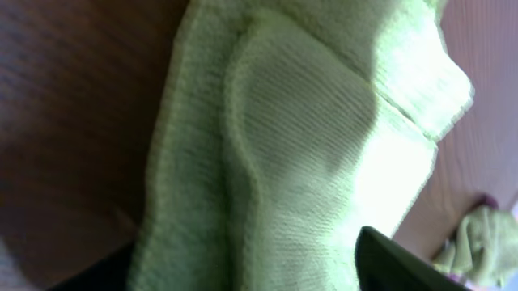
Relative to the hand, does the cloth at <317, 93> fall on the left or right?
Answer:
Right.
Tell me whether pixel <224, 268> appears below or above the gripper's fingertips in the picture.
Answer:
Below.
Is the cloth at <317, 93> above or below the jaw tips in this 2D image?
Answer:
Above.
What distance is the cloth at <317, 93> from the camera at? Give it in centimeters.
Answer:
9.7 centimetres.
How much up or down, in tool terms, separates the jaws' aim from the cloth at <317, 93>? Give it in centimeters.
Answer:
4.7 centimetres up.
